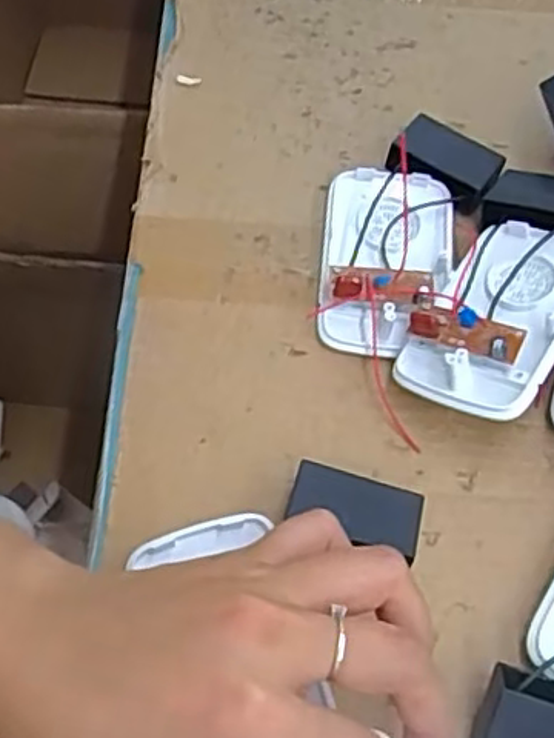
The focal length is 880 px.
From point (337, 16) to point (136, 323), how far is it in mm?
222

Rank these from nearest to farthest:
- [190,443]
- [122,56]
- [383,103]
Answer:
[190,443] → [383,103] → [122,56]

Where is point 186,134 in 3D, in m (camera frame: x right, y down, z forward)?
(-0.044, -0.117, 0.430)

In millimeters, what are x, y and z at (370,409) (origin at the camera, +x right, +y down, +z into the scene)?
(38, 16, 365)

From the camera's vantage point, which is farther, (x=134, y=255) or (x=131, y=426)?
(x=134, y=255)

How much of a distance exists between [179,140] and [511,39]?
0.197 m

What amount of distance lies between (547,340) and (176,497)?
0.515 feet

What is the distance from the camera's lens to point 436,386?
13.70 inches

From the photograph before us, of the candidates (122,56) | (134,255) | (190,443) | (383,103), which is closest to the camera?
(190,443)

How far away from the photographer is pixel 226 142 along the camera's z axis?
1.407 ft

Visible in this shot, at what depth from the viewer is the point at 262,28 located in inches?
18.44

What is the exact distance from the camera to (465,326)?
1.137ft

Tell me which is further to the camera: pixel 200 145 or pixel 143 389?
pixel 200 145

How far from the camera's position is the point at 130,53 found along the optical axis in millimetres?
1427

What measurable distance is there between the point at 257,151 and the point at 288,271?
7.2 centimetres

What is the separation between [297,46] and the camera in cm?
46.3

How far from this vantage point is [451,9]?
1.593 ft

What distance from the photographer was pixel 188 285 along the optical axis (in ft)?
1.267

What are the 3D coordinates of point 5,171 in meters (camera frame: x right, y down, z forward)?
(-0.304, -0.223, 0.978)

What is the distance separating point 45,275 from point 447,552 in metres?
0.601

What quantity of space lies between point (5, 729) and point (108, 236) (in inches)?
32.31

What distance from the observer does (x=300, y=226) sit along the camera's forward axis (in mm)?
405
